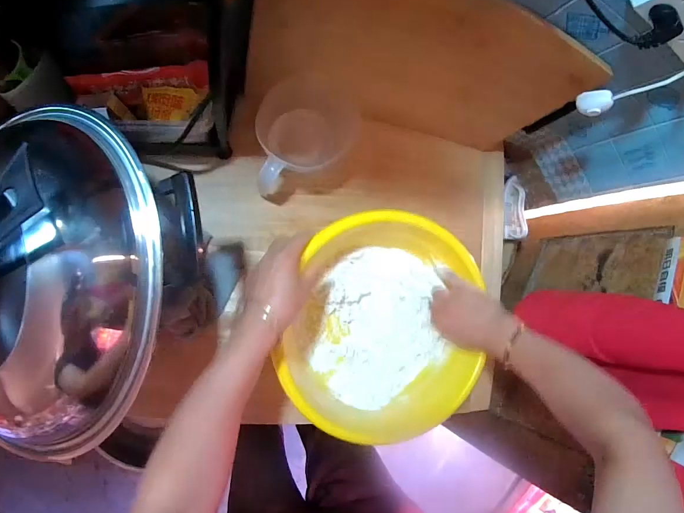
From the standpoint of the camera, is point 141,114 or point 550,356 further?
point 141,114

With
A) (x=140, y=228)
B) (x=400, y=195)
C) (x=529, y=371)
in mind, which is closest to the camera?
(x=140, y=228)

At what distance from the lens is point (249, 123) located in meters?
0.496

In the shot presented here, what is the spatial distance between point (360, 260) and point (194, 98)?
329mm

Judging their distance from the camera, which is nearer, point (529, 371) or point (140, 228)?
point (140, 228)

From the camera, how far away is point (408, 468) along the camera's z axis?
1.192m

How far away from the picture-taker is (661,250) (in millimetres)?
448

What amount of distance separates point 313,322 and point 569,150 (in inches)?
22.90

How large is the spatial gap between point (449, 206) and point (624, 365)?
1.345 feet

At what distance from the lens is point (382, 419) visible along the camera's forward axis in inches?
18.12

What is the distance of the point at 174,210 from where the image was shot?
0.292 metres

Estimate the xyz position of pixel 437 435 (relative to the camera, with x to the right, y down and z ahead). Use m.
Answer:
(0.344, 0.663, 1.187)

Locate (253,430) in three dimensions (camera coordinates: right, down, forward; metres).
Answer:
(-0.223, 0.408, 0.778)

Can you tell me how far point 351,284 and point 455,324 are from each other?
0.167 metres

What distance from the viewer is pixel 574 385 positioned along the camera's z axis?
27.5cm

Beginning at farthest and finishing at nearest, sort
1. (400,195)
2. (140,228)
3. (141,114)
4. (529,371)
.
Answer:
(400,195) > (141,114) > (529,371) > (140,228)

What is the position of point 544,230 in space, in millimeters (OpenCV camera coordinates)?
(483, -75, 773)

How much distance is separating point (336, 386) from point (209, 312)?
0.217m

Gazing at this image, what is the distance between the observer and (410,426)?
0.439m

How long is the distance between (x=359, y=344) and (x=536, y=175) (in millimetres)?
548

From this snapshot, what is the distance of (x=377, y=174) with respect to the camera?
1.927ft

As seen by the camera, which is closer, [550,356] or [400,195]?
[550,356]

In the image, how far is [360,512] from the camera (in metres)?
0.421
